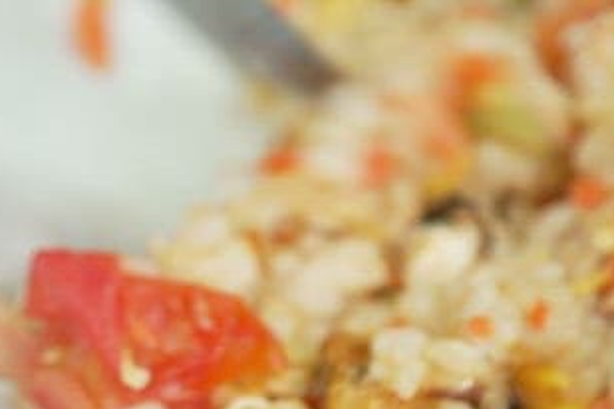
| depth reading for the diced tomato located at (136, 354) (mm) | 480 |
